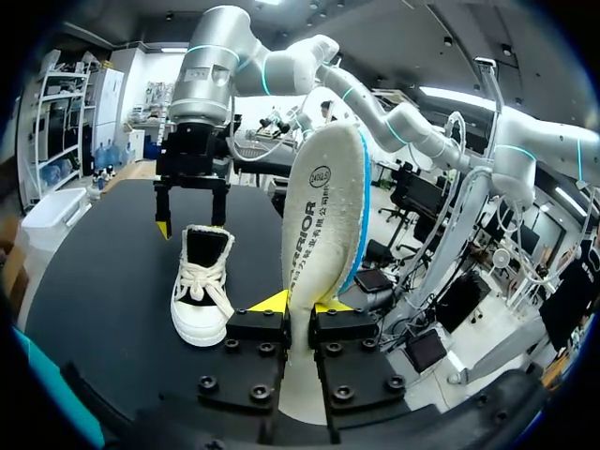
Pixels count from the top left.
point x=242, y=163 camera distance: 54.2 inches
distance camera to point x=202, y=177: 10.6 inches
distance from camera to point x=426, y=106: 145.7 inches
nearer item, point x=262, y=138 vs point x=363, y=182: Point x=363, y=182
